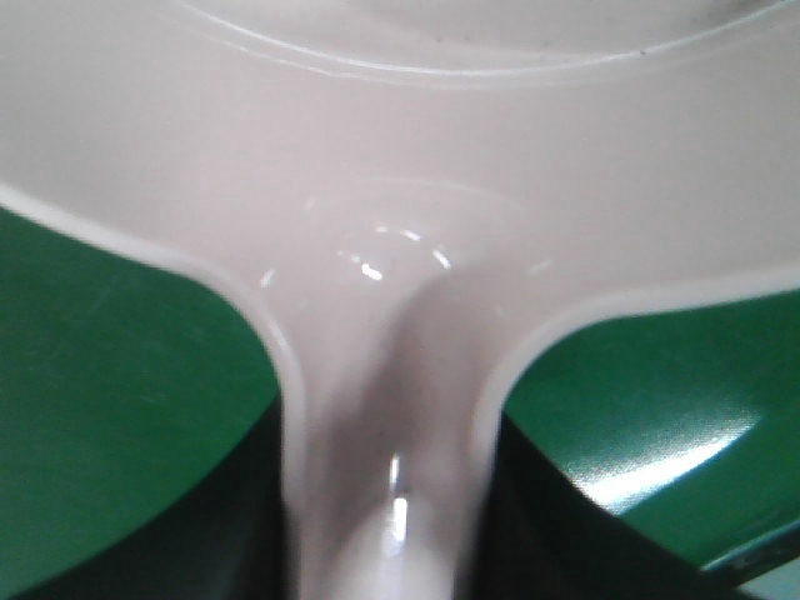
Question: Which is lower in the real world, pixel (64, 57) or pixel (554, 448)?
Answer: Pixel (554, 448)

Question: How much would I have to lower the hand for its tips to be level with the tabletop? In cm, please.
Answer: Approximately 6 centimetres

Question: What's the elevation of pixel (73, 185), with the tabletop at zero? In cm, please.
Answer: Approximately 2 centimetres

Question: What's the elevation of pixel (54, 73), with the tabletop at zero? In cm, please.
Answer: Approximately 3 centimetres

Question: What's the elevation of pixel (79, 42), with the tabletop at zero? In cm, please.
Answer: Approximately 2 centimetres

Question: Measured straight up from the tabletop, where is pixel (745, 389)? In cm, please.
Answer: Approximately 0 centimetres

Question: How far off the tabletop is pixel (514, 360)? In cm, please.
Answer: Approximately 2 centimetres

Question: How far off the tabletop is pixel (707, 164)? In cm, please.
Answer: Approximately 2 centimetres

